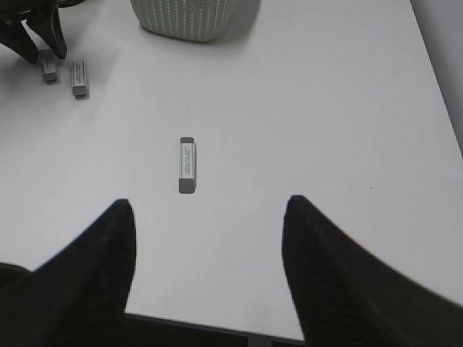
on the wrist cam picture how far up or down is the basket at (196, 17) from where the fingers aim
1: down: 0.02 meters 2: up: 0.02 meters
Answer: 2
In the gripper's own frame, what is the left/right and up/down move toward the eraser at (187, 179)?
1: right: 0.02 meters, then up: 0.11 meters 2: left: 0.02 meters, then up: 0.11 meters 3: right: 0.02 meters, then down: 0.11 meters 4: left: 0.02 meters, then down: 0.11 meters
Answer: 4
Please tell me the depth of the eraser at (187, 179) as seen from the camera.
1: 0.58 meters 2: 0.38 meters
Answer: 2
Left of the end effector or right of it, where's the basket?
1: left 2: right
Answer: 1
